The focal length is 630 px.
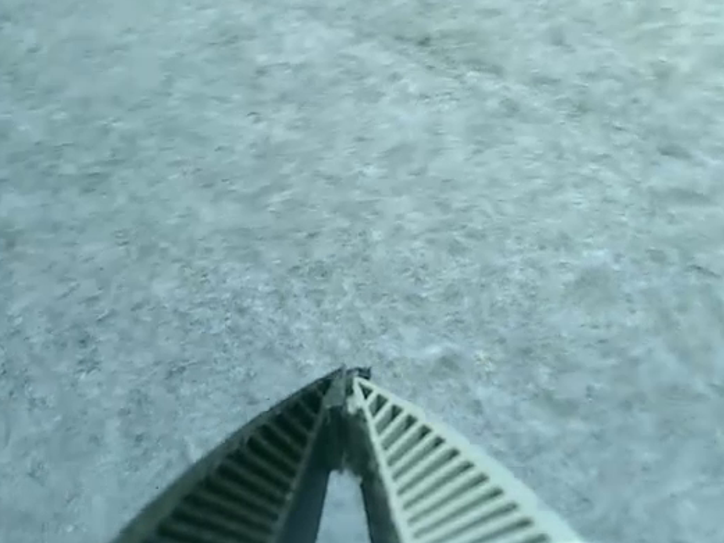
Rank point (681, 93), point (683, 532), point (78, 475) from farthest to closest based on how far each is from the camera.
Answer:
1. point (681, 93)
2. point (78, 475)
3. point (683, 532)

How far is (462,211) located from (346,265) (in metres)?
0.041

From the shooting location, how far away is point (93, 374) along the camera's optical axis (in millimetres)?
195

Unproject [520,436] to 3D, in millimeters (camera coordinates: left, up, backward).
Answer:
(-44, -46, -171)

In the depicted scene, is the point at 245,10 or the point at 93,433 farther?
the point at 245,10

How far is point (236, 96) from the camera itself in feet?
0.746

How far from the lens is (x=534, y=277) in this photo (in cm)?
18.8

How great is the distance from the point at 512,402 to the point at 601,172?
3.11 inches

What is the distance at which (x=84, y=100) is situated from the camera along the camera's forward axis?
0.236m

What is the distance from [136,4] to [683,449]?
0.245m

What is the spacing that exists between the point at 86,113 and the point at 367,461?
18.5 centimetres

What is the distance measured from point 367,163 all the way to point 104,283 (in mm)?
94

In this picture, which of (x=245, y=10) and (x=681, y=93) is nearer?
(x=681, y=93)

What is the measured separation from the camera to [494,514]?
0.084m

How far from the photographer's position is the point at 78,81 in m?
0.240

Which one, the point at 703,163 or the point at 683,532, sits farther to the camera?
the point at 703,163

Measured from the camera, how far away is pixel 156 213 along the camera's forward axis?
21.4 centimetres

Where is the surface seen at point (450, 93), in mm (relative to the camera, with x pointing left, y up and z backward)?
(-31, 61, -216)

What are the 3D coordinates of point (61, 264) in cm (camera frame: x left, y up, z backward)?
(9.9, 0.2, -21.1)

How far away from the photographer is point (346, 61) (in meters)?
0.227

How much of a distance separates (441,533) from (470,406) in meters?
0.096

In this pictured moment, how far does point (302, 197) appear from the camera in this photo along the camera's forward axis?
0.685 feet

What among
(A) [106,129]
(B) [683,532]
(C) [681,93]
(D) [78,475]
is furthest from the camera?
(A) [106,129]
